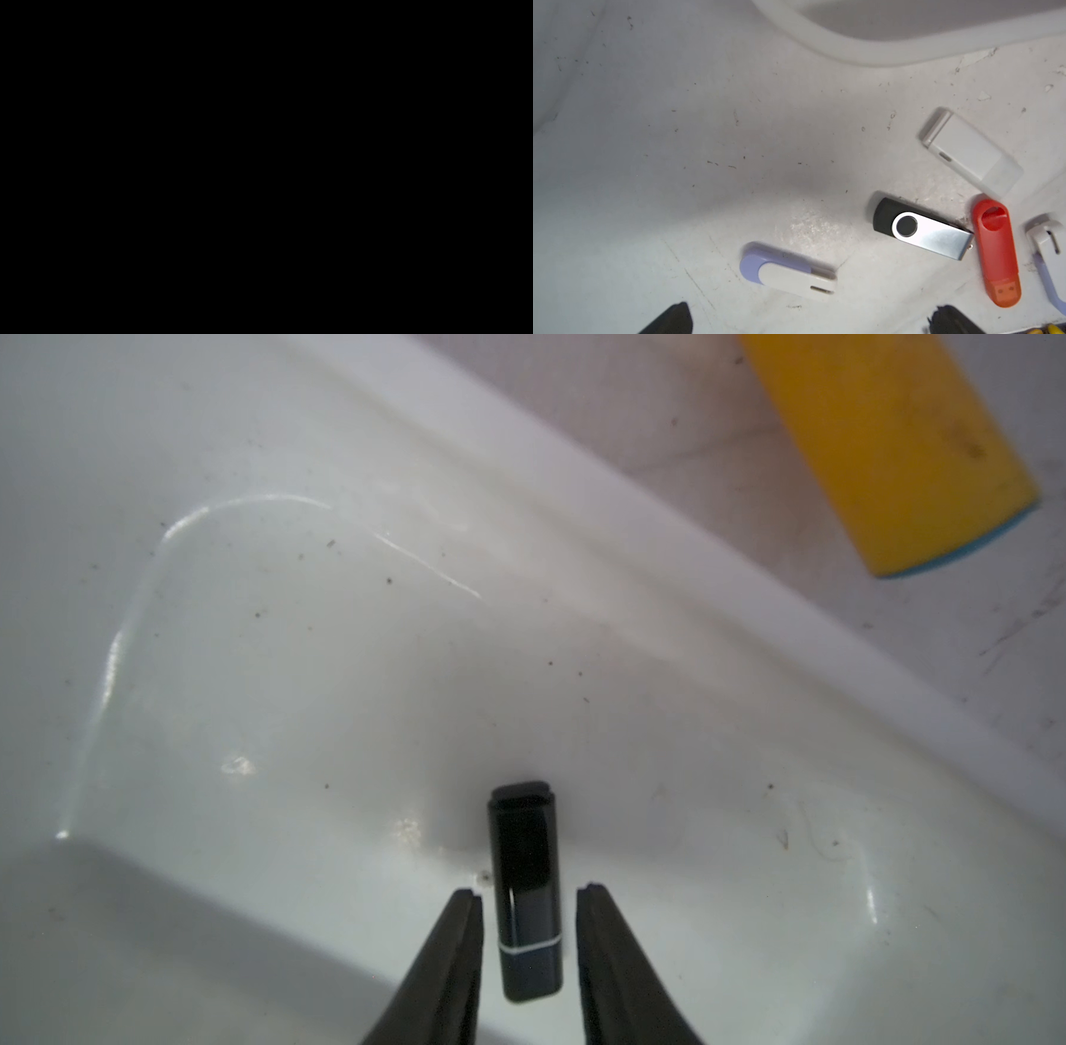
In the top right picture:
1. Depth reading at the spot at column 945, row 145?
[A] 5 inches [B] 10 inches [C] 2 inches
[A]
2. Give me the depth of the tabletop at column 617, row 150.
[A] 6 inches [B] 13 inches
[A]
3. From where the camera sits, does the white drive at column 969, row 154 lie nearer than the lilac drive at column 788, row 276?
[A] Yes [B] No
[A]
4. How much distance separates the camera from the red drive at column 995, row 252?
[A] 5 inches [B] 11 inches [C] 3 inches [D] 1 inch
[A]
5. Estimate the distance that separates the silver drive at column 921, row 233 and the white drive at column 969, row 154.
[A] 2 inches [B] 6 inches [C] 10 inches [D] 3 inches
[A]
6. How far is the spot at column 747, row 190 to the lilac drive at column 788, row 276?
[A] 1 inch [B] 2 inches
[B]
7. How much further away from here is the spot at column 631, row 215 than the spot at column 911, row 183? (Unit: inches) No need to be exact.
1 inch
